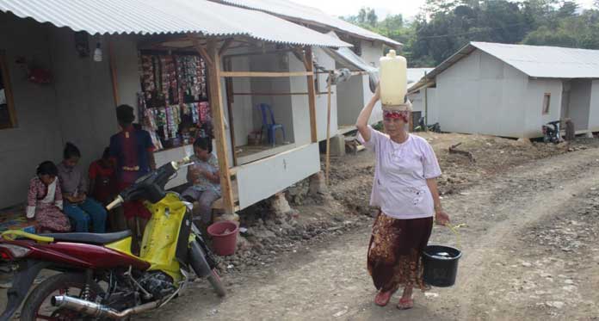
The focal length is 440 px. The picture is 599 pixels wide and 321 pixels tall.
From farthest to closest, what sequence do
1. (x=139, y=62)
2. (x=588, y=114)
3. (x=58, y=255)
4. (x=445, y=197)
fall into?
(x=588, y=114) → (x=445, y=197) → (x=139, y=62) → (x=58, y=255)

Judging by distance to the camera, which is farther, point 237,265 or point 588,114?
point 588,114

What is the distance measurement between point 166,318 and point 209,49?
2883 millimetres

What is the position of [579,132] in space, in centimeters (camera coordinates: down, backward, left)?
(-107, -1709, -1087)

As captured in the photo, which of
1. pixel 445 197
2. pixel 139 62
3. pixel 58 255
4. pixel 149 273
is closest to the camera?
pixel 58 255

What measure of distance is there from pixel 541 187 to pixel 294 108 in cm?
510

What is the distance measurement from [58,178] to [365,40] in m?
12.2

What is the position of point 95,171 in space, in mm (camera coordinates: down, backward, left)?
(131, -5145, 2376)

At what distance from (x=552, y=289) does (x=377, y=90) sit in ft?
8.04

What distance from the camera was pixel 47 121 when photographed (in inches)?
218

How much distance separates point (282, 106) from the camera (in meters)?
8.97

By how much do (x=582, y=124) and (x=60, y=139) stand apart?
60.1 ft

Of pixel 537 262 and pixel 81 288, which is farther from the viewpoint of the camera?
pixel 537 262

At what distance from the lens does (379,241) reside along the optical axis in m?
3.58

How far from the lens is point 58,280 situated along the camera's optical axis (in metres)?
2.99

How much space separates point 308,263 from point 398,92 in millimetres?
2480

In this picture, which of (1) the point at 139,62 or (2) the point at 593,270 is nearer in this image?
(2) the point at 593,270

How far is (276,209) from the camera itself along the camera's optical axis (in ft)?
21.6

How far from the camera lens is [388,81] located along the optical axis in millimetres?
3369

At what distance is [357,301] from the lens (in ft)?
12.8

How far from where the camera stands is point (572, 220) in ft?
20.6

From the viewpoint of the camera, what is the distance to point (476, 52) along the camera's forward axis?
16.2 m

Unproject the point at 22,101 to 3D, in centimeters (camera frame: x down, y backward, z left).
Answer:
(-70, -524, 329)
